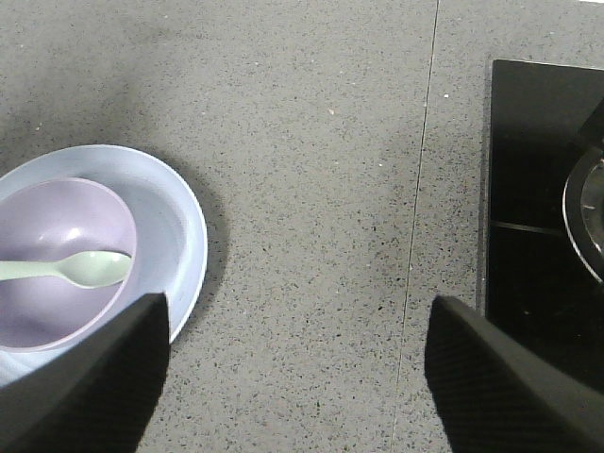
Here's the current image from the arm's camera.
estimated depth of pixel (x=362, y=196): 0.418 m.
estimated depth of pixel (x=243, y=363): 0.356 m.
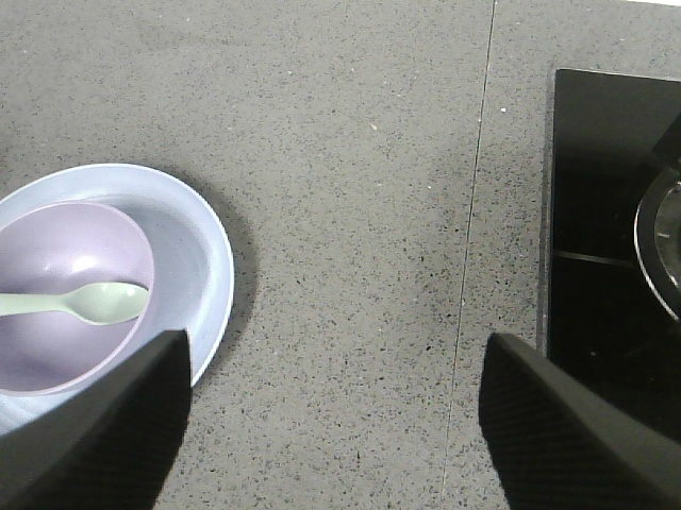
estimated depth of pixel (x=81, y=219): 0.394 m.
estimated depth of pixel (x=178, y=194): 0.414 m.
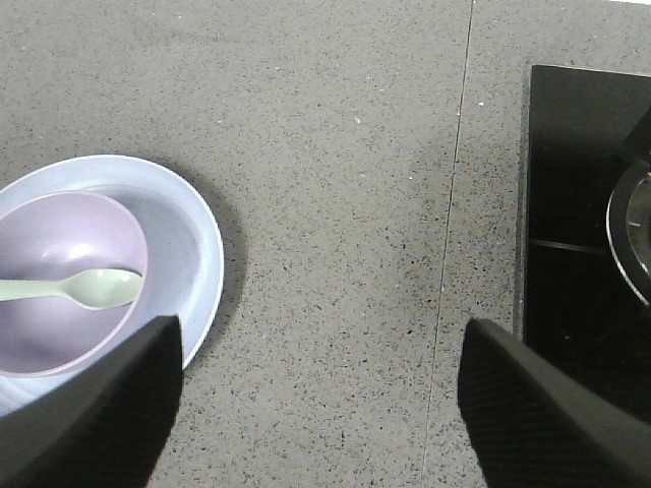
estimated depth of pixel (x=347, y=197): 0.427 m.
estimated depth of pixel (x=326, y=403): 0.350 m.
